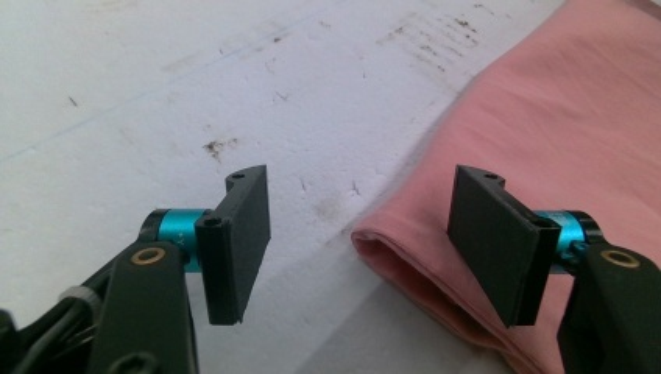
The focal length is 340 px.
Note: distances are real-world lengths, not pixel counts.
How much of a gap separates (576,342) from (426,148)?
0.09m

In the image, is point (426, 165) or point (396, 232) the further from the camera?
point (426, 165)

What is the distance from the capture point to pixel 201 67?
6.11 inches

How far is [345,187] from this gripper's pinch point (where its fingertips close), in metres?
0.02

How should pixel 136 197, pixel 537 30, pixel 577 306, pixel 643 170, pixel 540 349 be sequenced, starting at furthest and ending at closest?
pixel 537 30, pixel 643 170, pixel 136 197, pixel 540 349, pixel 577 306

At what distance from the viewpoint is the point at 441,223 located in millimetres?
108

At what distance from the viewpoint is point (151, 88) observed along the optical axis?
0.471 ft

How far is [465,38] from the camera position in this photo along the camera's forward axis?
0.692 feet

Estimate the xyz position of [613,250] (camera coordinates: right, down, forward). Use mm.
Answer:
(56, 13, 67)

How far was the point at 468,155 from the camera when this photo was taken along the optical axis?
138mm

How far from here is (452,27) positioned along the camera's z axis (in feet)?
0.70

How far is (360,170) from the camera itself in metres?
0.14

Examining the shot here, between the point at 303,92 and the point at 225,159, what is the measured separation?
5.1 cm

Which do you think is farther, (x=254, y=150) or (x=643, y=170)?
(x=643, y=170)

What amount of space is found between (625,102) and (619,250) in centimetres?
17.6

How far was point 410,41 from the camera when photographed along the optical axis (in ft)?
0.65

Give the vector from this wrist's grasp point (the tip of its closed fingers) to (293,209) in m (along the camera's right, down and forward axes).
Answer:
(-0.023, 0.001, 0.013)

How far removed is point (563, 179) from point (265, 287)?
0.14 meters

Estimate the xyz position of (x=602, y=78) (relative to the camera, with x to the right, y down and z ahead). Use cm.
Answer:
(15.7, -6.3, 19.4)

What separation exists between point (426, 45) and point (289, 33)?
8.0cm

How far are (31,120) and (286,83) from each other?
0.327 ft

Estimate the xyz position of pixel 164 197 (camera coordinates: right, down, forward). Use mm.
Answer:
(-59, 4, 119)

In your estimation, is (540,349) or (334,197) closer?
(540,349)

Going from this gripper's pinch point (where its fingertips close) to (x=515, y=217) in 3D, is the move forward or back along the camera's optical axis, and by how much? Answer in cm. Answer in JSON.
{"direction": "back", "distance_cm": 4.0}

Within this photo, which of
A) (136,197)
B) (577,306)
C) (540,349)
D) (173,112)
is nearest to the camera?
(577,306)

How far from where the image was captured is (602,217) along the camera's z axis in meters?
0.14

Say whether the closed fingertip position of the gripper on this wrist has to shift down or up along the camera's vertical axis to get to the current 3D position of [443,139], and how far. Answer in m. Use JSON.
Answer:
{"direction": "up", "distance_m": 0.027}
